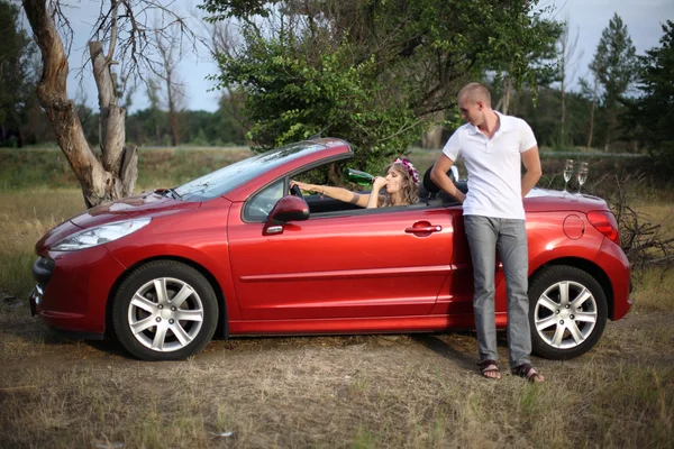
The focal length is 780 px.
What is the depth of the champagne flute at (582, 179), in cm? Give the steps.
Edges: (584, 161), (579, 193)
Physical size ~ 29.6 cm
Size in pixels = sqrt((584 - 579)**2 + (193 - 161)**2) = 32 px
Distance from the camera = focal length * physical size / size in pixels = 780 * 29.6 / 32 = 721.5 cm
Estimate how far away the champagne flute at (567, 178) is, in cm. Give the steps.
Edges: (570, 159), (564, 192)
Physical size ~ 30.1 cm
Size in pixels = sqrt((570 - 564)**2 + (192 - 159)**2) = 34 px
Distance from the camera = focal length * physical size / size in pixels = 780 * 30.1 / 34 = 690.5 cm
